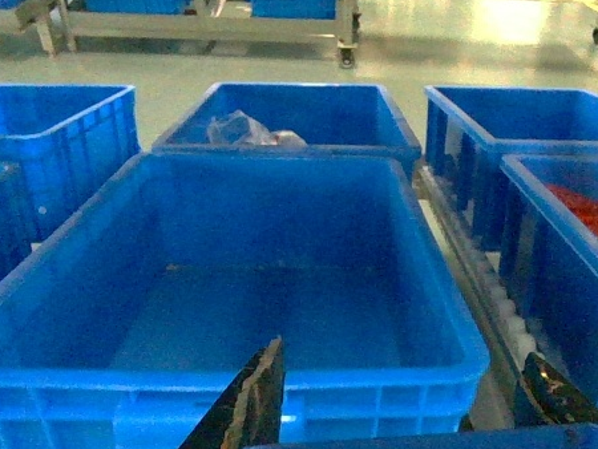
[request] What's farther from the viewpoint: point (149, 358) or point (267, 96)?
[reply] point (267, 96)
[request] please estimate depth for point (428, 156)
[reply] 1.140 meters
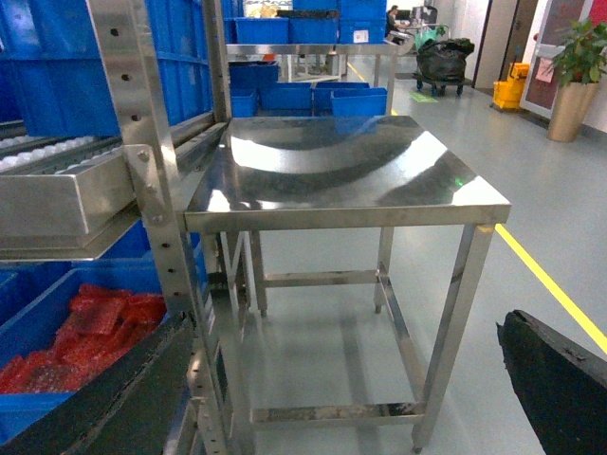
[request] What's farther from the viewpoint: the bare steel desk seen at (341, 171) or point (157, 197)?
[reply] the bare steel desk seen at (341, 171)
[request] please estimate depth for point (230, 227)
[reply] 0.626 meters
